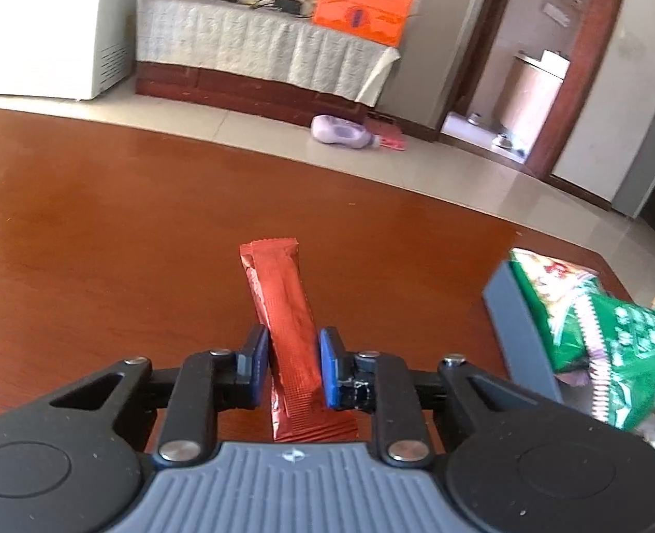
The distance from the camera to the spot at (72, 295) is 8.7 in.
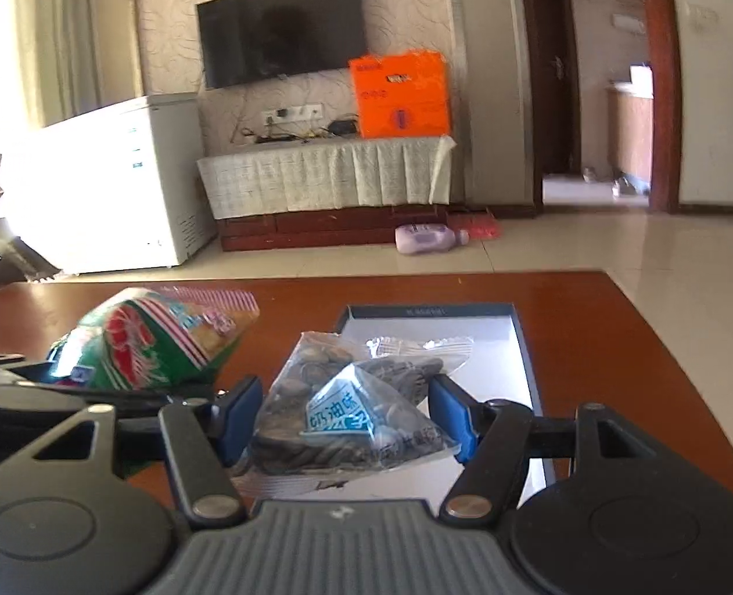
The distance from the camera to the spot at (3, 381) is 4.6 in.
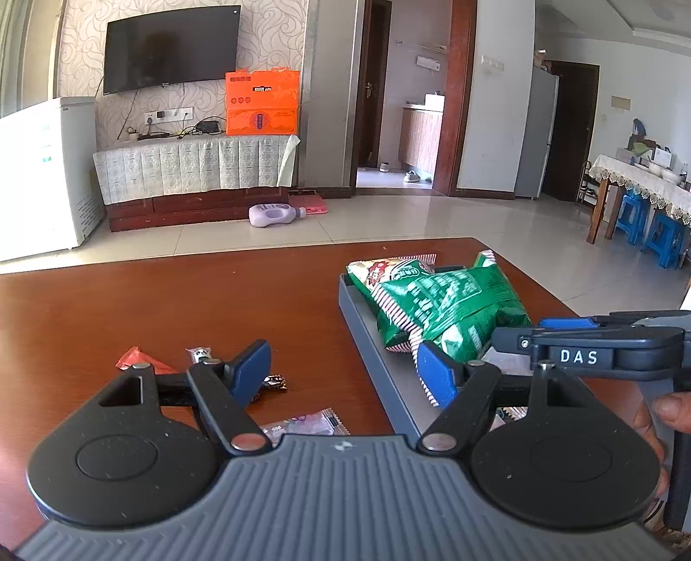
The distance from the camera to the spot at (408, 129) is 136.0 in.
